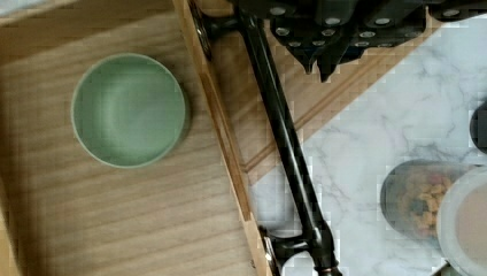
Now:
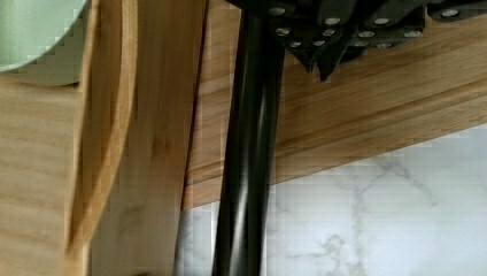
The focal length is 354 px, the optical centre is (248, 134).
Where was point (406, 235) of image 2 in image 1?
[350, 159]
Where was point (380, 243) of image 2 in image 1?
[340, 168]
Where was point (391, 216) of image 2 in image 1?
[339, 154]
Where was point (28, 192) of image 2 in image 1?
[149, 226]
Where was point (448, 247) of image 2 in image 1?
[371, 157]
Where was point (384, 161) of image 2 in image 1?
[326, 128]
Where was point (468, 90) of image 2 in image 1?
[350, 79]
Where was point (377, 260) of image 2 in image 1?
[341, 177]
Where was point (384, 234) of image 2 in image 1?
[340, 163]
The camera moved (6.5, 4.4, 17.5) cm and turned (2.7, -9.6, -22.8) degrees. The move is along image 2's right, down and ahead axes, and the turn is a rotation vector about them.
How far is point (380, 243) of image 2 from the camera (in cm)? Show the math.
Match in image 1: (340, 168)
Lens distortion: small
With the camera's turn undone = (340, 168) rotated by (-2.7, 9.6, 22.8) degrees = (381, 234)
Shift in y = 234 − 243 = -9 px, too small to triangulate
Estimated depth ≈ 22.4 cm
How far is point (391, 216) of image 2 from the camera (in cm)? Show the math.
Match in image 1: (339, 154)
Lens distortion: small
With the camera's turn undone = (339, 154) rotated by (-2.7, 9.6, 22.8) degrees = (385, 220)
Shift in x = 385 − 391 = -6 px, too small to triangulate
Estimated depth ≈ 22.4 cm
